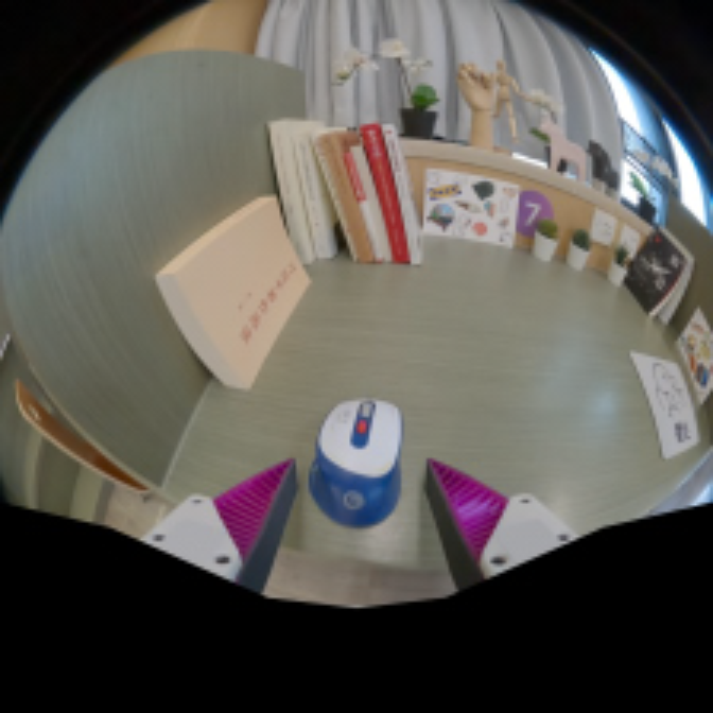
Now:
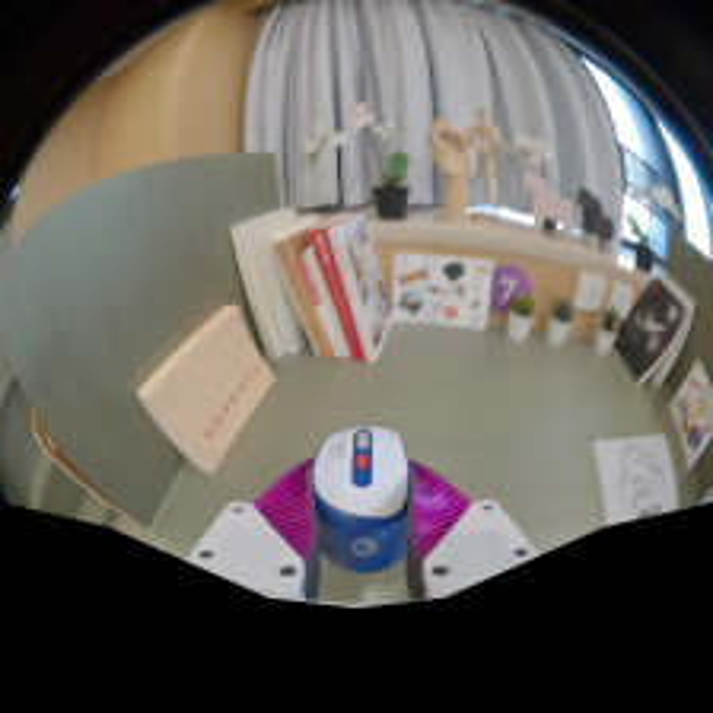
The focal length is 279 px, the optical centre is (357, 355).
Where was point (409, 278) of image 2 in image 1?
[440, 192]
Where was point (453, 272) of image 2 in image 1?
[483, 191]
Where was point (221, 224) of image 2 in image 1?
[258, 119]
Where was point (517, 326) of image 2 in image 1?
[543, 246]
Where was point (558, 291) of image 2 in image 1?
[577, 221]
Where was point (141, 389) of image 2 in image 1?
[162, 271]
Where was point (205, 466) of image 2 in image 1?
[239, 381]
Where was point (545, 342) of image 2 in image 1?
[567, 266]
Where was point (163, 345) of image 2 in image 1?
[194, 223]
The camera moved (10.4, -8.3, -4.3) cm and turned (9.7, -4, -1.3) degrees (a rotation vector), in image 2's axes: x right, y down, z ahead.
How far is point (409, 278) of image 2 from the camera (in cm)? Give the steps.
In image 1: (440, 192)
Lens distortion: too large to triangulate
Depth ≈ 56.3 cm
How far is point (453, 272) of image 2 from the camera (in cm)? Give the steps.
In image 1: (483, 191)
Lens distortion: too large to triangulate
Depth ≈ 53.2 cm
